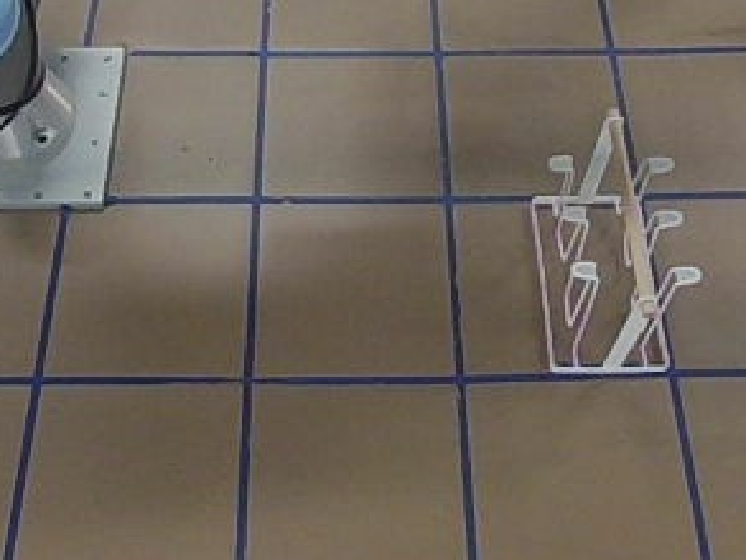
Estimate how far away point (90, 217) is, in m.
1.170
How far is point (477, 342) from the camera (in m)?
1.084
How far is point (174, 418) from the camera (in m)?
1.041
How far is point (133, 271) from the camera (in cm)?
113.1
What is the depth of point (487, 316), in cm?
109.8
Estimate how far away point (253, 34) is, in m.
1.313
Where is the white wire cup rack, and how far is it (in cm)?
(604, 294), 111.0 cm
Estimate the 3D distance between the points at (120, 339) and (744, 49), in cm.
91.9
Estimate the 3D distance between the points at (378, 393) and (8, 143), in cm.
54.8
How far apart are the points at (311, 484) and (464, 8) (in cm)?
71.2
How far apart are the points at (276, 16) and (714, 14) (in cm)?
62.1
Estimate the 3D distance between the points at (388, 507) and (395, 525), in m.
0.021
